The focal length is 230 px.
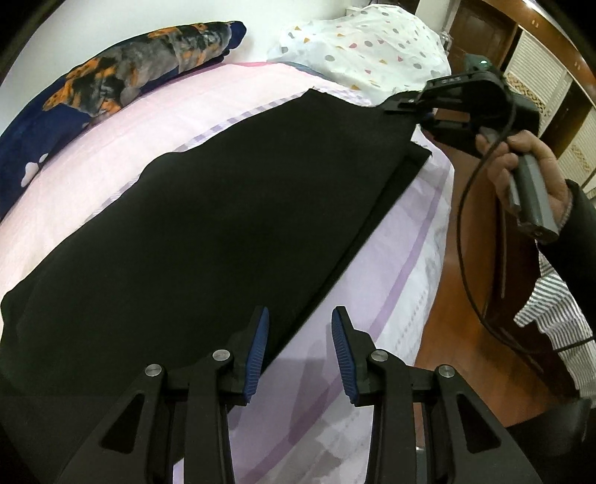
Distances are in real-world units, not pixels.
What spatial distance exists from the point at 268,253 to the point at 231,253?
0.025 m

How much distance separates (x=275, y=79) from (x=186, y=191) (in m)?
0.306

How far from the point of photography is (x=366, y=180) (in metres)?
0.204

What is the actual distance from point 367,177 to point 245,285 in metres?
0.152

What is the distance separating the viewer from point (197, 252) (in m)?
0.141

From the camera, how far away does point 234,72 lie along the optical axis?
33.2 centimetres

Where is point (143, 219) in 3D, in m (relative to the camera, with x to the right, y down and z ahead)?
(-0.112, -0.024, 0.140)

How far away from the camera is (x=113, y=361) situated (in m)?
0.098

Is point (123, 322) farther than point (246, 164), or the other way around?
point (246, 164)

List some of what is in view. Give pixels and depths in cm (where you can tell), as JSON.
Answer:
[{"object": "bed", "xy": [123, 141], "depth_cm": 20.5}, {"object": "black pants", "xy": [209, 223], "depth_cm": 15.1}, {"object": "white dotted quilt", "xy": [365, 48]}]

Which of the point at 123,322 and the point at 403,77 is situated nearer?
the point at 123,322

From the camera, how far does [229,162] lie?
179 mm

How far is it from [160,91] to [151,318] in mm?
408

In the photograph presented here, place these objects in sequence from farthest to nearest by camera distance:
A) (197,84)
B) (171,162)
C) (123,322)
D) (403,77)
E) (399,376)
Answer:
1. (403,77)
2. (197,84)
3. (171,162)
4. (123,322)
5. (399,376)

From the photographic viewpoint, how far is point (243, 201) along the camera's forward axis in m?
0.164

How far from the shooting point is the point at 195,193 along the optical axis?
15.6 cm

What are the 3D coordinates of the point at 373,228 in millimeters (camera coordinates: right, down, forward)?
(68, -20, 195)

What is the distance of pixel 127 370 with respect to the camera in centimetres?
9.7
